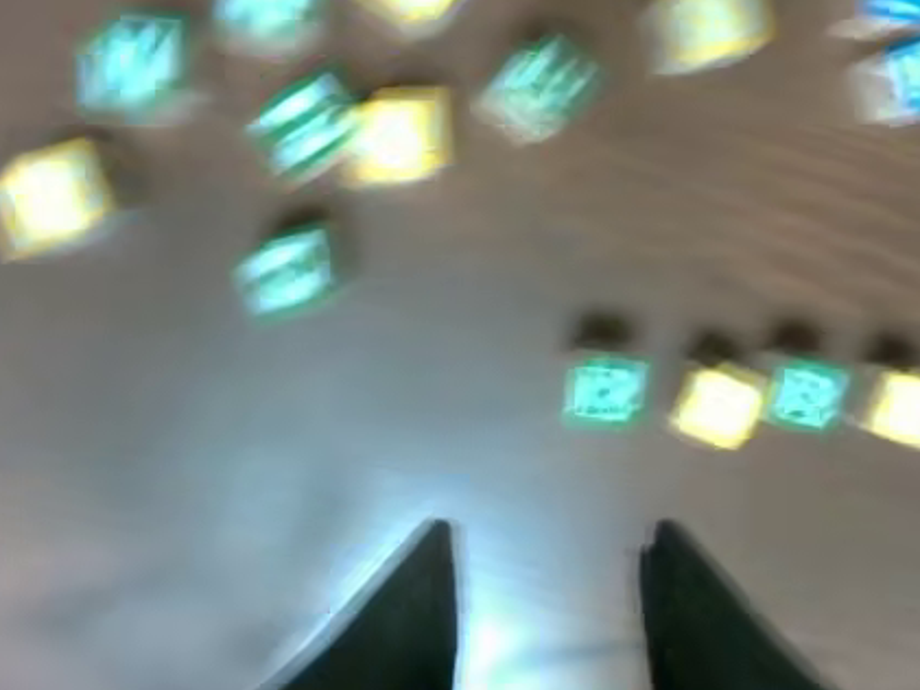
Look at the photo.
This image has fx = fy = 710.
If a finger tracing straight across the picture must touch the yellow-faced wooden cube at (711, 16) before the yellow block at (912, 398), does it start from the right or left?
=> left
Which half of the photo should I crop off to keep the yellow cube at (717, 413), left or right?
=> left
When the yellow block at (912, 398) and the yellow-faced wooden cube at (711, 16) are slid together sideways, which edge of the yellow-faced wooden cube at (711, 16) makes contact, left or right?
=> right
